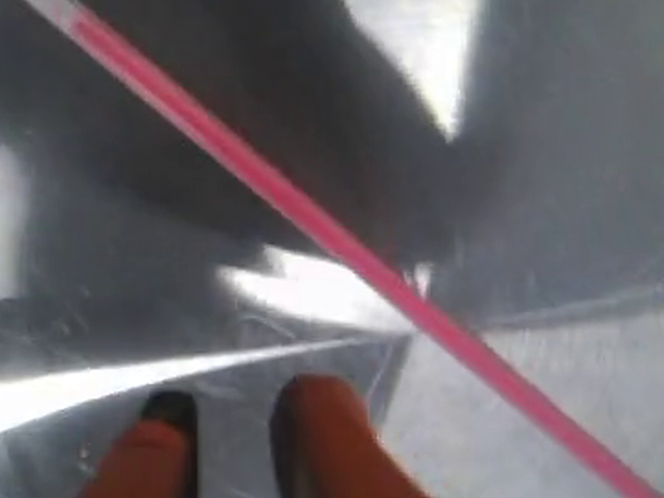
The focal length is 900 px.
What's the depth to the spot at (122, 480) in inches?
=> 3.6 inches
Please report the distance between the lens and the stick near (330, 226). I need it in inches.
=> 7.1 inches
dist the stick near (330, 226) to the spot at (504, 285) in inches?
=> 1.4 inches
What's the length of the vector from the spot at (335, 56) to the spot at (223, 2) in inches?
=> 0.9 inches
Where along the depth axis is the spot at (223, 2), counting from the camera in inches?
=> 6.6 inches
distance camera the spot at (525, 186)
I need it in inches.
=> 7.1 inches
